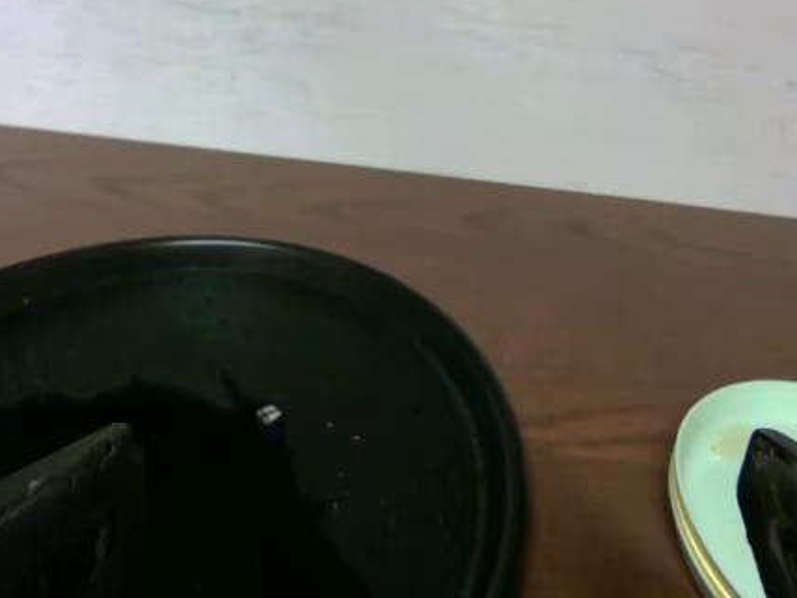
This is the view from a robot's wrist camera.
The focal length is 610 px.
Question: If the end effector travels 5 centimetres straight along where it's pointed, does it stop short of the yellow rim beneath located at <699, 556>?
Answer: yes

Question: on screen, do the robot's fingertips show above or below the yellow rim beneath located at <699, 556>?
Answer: The robot's fingertips appear above the yellow rim beneath located at <699, 556> in the photo.

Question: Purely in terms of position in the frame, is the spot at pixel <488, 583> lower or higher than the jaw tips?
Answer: In the frame, the spot at pixel <488, 583> appears lower than the jaw tips.

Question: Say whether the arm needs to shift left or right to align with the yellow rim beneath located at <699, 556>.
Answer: Confirmed: right.

